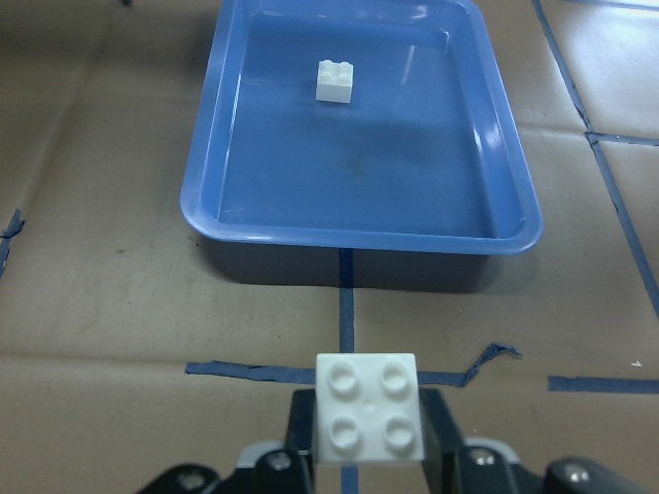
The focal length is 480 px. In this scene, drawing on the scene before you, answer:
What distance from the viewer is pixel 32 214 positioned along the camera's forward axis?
0.349 metres

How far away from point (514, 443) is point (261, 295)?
0.616 ft

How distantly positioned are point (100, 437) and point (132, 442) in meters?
0.018

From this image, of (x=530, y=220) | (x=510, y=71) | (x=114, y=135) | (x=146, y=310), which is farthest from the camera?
(x=510, y=71)

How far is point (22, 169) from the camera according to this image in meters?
0.372

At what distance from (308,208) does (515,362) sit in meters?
0.188

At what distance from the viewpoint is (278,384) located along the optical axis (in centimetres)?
29.9

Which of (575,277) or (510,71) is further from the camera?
(510,71)

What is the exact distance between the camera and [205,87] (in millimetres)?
400

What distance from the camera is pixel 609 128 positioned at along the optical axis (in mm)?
468

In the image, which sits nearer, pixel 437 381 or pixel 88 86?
pixel 437 381

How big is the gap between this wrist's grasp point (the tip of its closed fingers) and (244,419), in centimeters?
15.0

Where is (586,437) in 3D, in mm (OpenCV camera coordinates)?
(159, 123, 300)

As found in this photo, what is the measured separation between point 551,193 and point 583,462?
34.5 centimetres

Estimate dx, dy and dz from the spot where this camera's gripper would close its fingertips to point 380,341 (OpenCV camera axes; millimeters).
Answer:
(19, 6, 162)

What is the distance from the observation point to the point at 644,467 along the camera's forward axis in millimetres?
293

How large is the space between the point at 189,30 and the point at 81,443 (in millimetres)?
398

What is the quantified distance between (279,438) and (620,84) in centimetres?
49.8

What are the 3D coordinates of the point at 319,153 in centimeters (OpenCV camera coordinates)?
(-1.4, -7.8, 41.0)

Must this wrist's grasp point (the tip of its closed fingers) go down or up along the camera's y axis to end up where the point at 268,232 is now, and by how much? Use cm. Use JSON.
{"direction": "up", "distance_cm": 6.8}

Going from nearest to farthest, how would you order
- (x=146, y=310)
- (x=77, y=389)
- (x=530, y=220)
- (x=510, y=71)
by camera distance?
1. (x=77, y=389)
2. (x=146, y=310)
3. (x=530, y=220)
4. (x=510, y=71)

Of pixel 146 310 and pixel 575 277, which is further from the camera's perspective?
pixel 575 277

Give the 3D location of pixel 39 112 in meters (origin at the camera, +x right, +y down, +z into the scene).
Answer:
(-0.254, -0.113, 0.406)

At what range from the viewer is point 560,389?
12.42 inches

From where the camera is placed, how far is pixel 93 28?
0.474m

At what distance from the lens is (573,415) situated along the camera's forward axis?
30.7 centimetres

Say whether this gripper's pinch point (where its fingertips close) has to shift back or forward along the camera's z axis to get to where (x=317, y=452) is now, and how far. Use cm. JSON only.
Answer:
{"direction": "back", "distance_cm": 4.6}
